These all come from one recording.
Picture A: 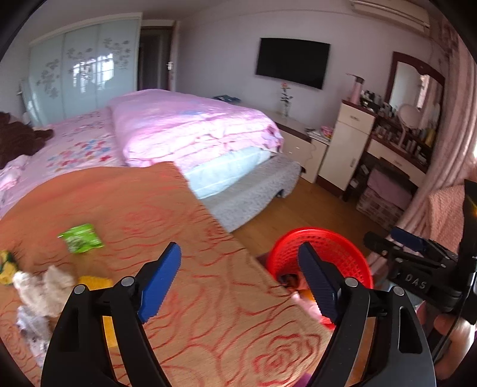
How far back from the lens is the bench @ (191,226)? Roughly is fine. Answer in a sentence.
In camera coordinates, the bench @ (191,226) has a depth of 25 centimetres.
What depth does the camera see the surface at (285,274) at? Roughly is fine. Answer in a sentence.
The surface at (285,274) has a depth from the camera of 37 centimetres.
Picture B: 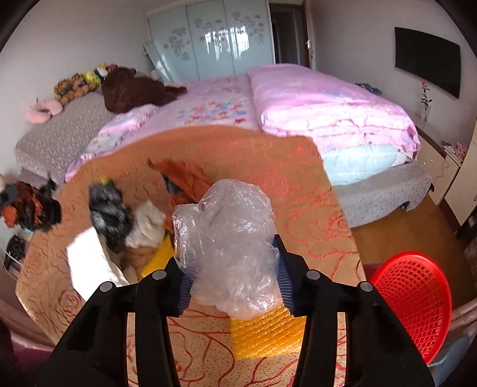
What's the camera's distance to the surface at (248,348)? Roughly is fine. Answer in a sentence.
The surface at (248,348) is at a depth of 10 centimetres.
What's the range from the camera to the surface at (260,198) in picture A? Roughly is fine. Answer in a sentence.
The depth of the surface at (260,198) in picture A is 103 centimetres.
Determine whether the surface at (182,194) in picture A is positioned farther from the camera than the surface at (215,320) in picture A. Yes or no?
yes
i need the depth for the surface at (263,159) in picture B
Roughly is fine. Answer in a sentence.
Looking through the camera, the surface at (263,159) in picture B is about 31 centimetres away.
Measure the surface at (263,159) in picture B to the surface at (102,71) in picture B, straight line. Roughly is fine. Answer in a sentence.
The direct distance between the surface at (263,159) in picture B and the surface at (102,71) in picture B works out to 209 centimetres.
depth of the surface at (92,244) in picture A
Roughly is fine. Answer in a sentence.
Looking through the camera, the surface at (92,244) in picture A is about 18 centimetres away.
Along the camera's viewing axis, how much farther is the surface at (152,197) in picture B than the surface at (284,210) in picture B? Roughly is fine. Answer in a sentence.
The camera's distance to the surface at (152,197) in picture B is greater than its distance to the surface at (284,210) in picture B by 4 centimetres.
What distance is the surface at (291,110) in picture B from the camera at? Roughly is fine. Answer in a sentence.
From the lens, the surface at (291,110) in picture B is about 58 centimetres away.
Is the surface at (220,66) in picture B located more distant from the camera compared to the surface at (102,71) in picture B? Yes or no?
yes
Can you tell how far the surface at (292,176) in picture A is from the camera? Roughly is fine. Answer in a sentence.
The scene depth at the surface at (292,176) in picture A is 120 centimetres.
